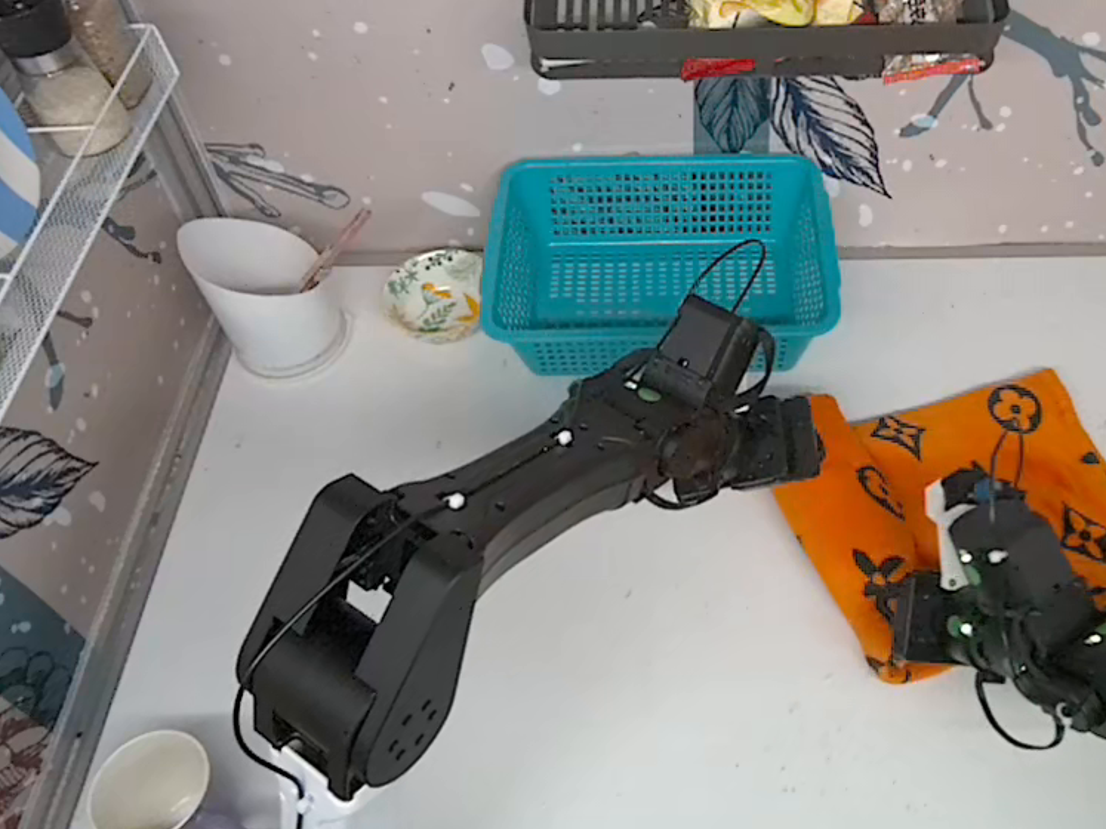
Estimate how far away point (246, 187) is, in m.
1.21
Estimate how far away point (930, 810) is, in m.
0.85
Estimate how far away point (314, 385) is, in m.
1.13
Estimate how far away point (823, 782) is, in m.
0.86
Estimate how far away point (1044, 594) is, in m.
0.70
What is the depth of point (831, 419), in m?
1.02
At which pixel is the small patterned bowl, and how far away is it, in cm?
(437, 296), 118.9 cm
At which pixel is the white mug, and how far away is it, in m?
(150, 789), 0.776 m
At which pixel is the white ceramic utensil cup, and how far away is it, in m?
(267, 284), 1.108 m
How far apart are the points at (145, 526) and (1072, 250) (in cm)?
105.7
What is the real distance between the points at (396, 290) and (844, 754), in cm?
65.3
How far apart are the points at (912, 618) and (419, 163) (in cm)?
72.8
